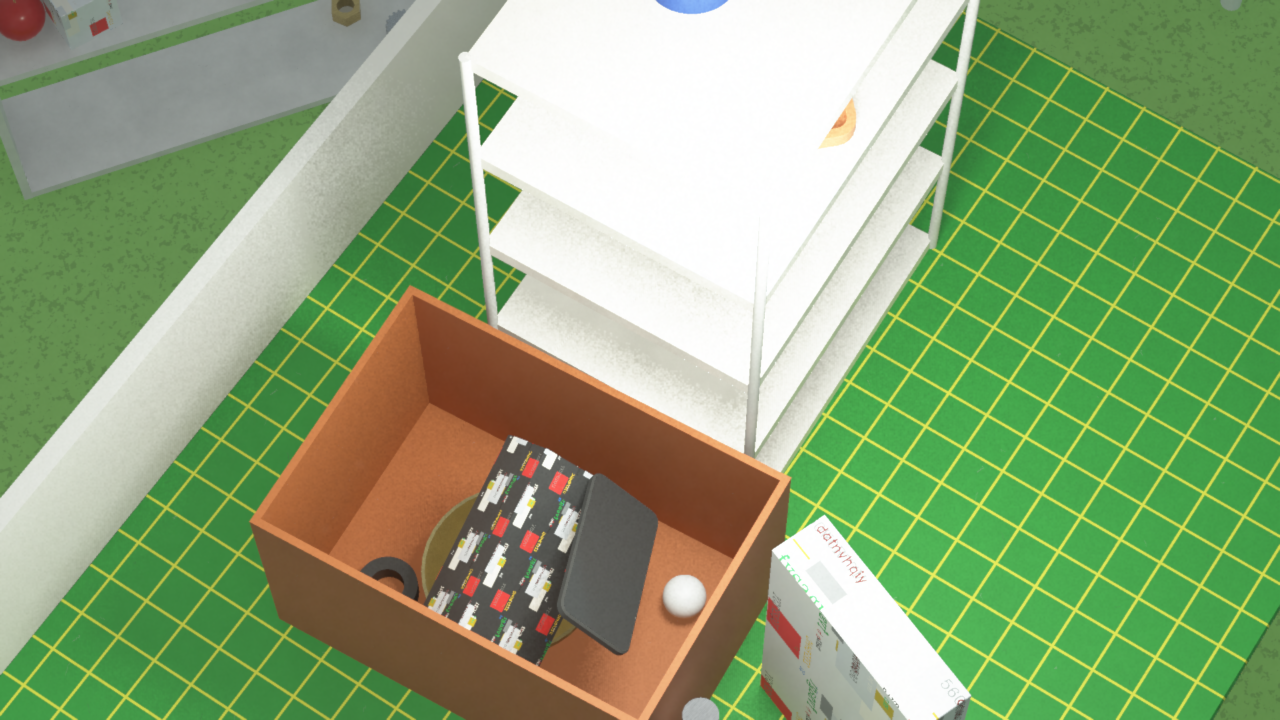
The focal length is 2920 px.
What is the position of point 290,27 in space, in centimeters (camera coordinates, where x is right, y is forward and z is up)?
(-47.9, 400.8, 45.6)

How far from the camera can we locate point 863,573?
2348 millimetres

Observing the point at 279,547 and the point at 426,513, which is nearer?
the point at 279,547

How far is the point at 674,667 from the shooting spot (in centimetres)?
240.8

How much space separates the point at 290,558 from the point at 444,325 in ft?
0.83

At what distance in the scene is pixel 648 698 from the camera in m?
2.63

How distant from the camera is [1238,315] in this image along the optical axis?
2802 mm

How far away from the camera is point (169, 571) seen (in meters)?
2.69

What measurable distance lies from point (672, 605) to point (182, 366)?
1.616ft

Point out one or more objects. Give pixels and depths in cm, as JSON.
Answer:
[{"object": "box", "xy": [514, 551], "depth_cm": 249.9}, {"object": "ball", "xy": [684, 596], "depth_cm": 262.9}]

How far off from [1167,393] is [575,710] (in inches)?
27.41

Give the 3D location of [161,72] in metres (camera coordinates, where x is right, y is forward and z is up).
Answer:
(-0.651, 3.976, 0.391)

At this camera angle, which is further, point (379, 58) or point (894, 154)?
point (379, 58)

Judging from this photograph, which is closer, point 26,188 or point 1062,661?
point 1062,661

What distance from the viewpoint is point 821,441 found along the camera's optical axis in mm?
2743

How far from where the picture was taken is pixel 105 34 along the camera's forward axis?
368.2 centimetres

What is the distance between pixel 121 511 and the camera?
2.69 m

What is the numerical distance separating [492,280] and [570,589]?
28.9 cm
